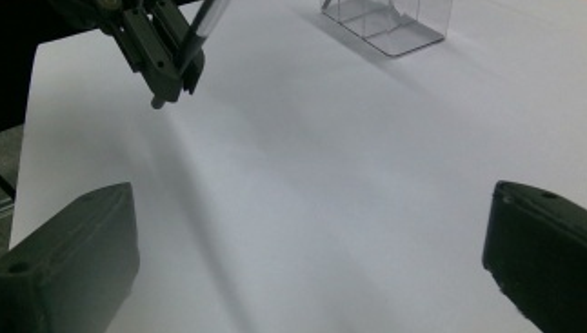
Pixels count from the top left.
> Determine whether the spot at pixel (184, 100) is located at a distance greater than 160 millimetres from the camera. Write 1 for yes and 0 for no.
1
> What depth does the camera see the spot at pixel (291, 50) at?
The z-distance from the camera to the spot at pixel (291, 50) is 365 millimetres.
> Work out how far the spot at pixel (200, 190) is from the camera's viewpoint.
Measured from the camera, the spot at pixel (200, 190) is 250 millimetres away.
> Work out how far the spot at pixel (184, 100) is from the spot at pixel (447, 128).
The straight-line distance between the spot at pixel (184, 100) and the spot at pixel (447, 128) is 203 millimetres.
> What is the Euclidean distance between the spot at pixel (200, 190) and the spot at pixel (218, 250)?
The spot at pixel (218, 250) lies at a distance from the spot at pixel (200, 190) of about 50 millimetres.
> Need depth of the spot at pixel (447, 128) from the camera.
The range from the camera to the spot at pixel (447, 128) is 263 millimetres.
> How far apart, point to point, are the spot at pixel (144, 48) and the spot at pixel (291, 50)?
The spot at pixel (144, 48) and the spot at pixel (291, 50) sit about 215 millimetres from each other.
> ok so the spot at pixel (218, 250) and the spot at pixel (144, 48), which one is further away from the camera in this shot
As for the spot at pixel (218, 250) and the spot at pixel (144, 48), the farther away is the spot at pixel (218, 250).
